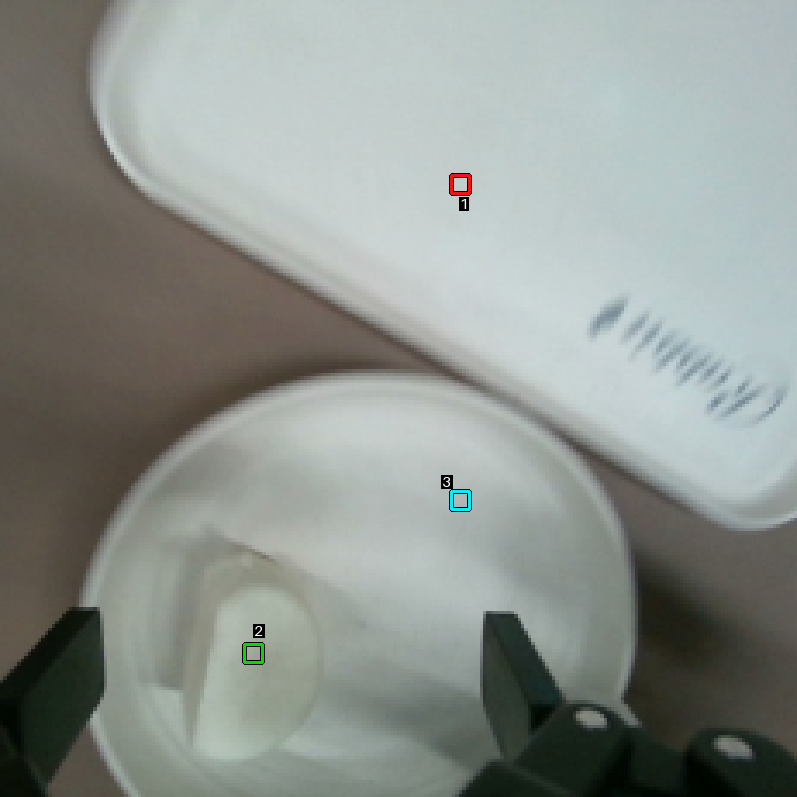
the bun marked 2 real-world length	6.8 cm
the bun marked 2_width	4.7 cm
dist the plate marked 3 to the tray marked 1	10.9 cm
